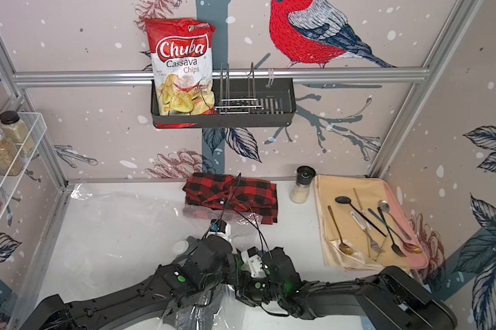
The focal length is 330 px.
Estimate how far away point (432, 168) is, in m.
0.97
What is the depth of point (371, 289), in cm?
51.6
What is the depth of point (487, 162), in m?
0.78
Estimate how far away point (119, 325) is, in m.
0.51
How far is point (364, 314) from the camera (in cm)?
51.5
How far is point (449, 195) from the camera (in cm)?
91.6
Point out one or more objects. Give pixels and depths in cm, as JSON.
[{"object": "black ladle spoon", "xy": [342, 200], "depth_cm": 115.6}, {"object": "glass shaker black lid", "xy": [301, 191], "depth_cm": 113.9}, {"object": "spice jar black lid", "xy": [13, 127], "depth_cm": 81.5}, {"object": "iridescent spoon", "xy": [409, 247], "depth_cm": 101.9}, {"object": "Chuba cassava chips bag", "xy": [184, 65], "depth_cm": 82.6}, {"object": "gold spoon", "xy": [345, 248], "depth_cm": 101.8}]
